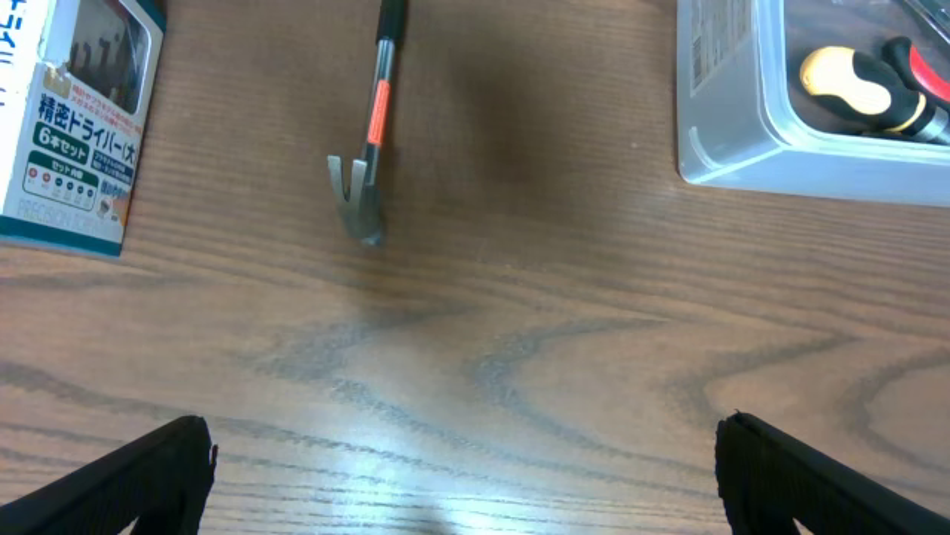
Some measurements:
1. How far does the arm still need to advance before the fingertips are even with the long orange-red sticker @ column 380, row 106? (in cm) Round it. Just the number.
18
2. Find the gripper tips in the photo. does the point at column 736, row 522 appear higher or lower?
lower
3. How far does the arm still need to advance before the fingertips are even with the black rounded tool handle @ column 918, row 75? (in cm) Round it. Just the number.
23
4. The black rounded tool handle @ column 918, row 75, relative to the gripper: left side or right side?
right
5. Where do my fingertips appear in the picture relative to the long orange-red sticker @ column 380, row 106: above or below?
below
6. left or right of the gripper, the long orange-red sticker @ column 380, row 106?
left
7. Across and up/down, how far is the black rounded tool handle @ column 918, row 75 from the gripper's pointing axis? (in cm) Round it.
25 right, 5 up
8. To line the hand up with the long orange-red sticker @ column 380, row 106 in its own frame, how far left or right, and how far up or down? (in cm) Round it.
5 left, 4 up
